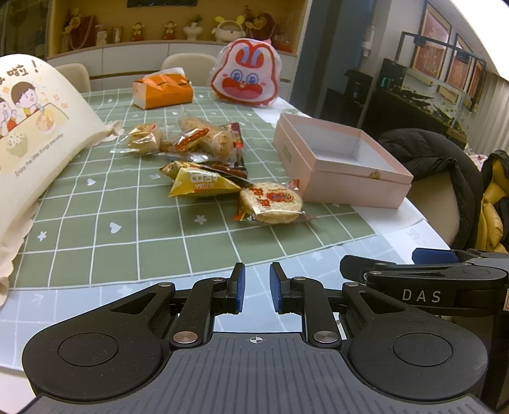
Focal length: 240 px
Of the two, the pink box and the yellow bread packet at (193, 182), the farther is the pink box.
Physically, the yellow bread packet at (193, 182) is about 0.070 m in length.
The real-world width of the yellow bread packet at (193, 182) is close to 0.031 m.
The breadth of the round rice cracker at (271, 203) is about 0.077 m.
